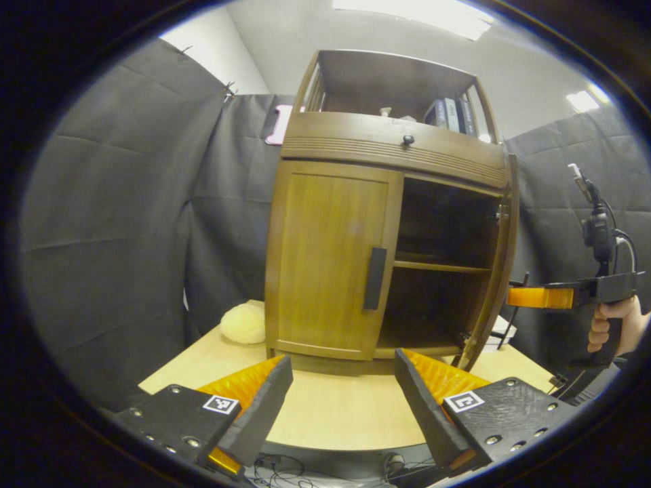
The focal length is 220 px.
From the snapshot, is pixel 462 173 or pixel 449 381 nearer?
pixel 449 381

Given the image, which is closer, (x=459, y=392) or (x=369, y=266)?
(x=459, y=392)

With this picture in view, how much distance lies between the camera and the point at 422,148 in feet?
1.515

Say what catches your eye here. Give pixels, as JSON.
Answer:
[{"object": "wooden shoe cabinet", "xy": [381, 146]}, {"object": "knob", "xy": [408, 140]}, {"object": "table", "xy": [340, 413]}, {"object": "black vertical handle", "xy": [374, 278]}]

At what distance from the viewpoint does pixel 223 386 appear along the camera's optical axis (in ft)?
0.278

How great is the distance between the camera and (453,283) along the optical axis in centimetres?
66.3

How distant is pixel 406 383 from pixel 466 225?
0.715m

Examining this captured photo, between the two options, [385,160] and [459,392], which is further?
[385,160]

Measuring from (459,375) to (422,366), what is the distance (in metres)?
0.027

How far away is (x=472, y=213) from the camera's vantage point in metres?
0.610

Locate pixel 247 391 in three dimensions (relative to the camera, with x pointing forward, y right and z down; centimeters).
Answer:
(8.5, -4.4, 8.9)

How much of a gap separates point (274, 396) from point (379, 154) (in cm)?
54.1

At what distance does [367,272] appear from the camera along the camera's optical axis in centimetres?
49.8

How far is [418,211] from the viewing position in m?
0.745

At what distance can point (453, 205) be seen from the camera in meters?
0.669

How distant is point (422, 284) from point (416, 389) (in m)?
0.769

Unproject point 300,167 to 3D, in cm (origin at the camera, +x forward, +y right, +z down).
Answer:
(48.8, -6.1, -20.9)

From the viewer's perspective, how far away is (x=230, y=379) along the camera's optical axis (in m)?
0.094
